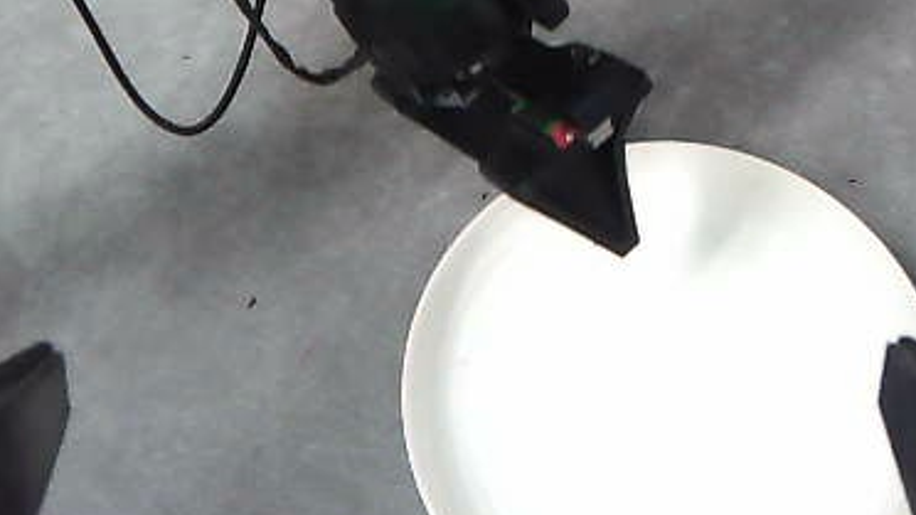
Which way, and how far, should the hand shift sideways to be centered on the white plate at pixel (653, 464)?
right by 0.070 m
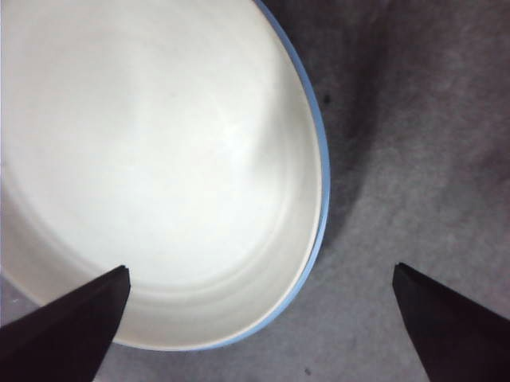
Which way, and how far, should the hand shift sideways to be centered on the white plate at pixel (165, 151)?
left by 0.051 m
